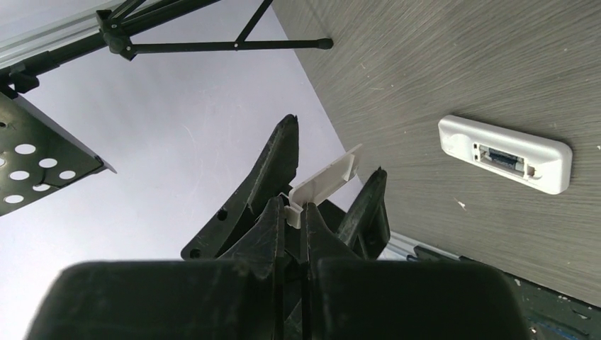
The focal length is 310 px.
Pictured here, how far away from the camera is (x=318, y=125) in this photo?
77.4 centimetres

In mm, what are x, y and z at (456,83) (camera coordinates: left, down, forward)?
(-162, -92, 320)

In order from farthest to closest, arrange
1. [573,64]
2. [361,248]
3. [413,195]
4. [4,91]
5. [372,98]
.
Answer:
[413,195]
[372,98]
[4,91]
[573,64]
[361,248]

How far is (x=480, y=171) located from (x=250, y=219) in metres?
0.285

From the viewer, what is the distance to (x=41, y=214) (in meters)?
0.650

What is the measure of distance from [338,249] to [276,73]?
2.362 ft

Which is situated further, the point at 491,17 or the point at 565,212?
the point at 565,212

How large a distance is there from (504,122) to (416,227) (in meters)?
0.327

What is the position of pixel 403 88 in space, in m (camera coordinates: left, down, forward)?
(-0.134, -0.110, 0.405)

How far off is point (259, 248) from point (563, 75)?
0.267 m

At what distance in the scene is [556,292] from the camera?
1.113 feet

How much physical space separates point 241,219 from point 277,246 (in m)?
0.119

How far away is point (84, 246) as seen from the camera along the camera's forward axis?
2.196 feet

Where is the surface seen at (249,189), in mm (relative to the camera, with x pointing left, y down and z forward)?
(34, 12, 196)

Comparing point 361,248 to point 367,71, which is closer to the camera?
point 361,248

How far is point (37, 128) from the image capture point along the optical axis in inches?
16.08

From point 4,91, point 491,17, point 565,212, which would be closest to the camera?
point 491,17

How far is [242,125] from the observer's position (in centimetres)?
73.9

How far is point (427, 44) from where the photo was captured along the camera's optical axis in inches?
12.92

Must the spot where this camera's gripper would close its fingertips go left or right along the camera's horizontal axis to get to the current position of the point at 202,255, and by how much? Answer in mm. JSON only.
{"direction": "left", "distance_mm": 65}

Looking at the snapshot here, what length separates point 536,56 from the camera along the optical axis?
9.29 inches

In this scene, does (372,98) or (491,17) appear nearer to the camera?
(491,17)

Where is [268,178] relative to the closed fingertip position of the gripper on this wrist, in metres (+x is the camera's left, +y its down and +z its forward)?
(0.018, -0.012, 0.047)

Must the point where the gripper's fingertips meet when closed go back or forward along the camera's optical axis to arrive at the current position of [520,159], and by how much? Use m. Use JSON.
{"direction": "forward", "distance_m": 0.120}

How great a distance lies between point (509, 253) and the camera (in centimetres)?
37.7

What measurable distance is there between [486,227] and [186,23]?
0.723 metres

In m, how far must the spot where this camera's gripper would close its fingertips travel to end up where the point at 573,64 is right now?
0.228
